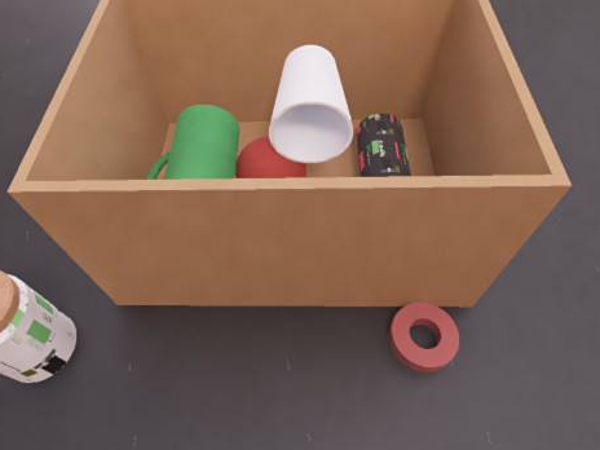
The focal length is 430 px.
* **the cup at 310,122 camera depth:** 46.7 cm
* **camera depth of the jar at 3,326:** 36.1 cm
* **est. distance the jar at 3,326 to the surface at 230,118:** 28.8 cm
